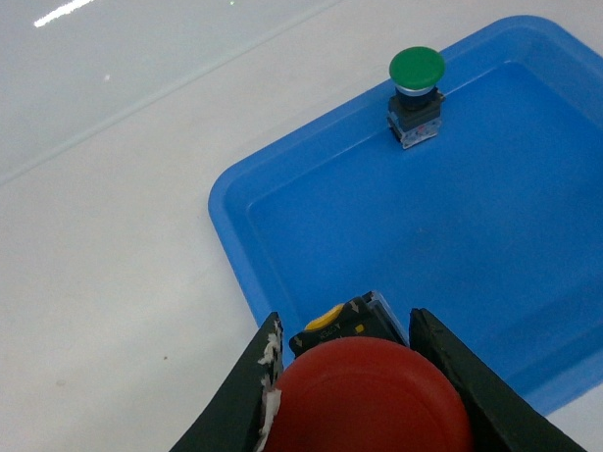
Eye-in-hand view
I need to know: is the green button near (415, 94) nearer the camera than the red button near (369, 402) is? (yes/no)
No
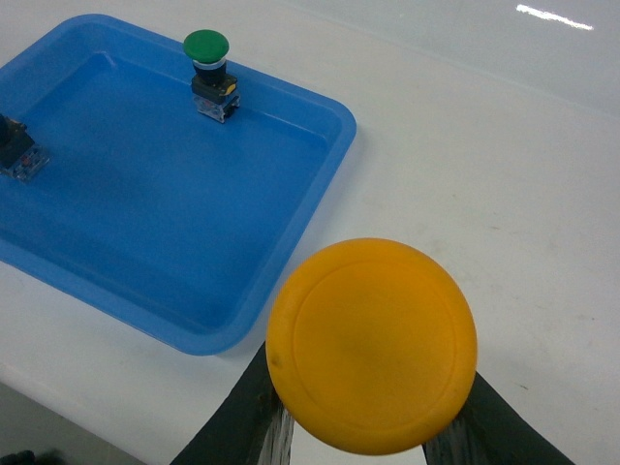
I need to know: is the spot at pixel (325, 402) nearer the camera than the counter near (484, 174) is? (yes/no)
Yes
